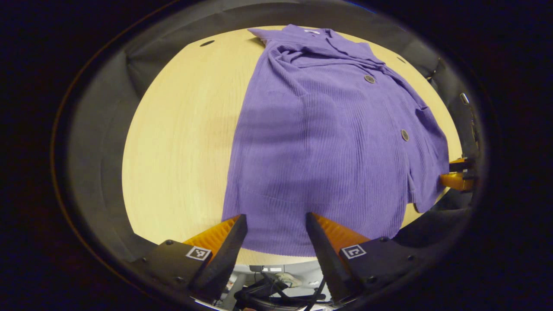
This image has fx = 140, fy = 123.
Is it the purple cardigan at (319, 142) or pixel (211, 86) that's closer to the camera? purple cardigan at (319, 142)
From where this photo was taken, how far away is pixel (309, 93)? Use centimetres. 17.0
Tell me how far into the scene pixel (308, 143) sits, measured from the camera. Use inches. 6.2
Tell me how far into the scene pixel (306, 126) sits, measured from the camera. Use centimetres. 16.2
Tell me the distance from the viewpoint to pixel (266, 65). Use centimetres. 19.4
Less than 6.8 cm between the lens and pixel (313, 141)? No
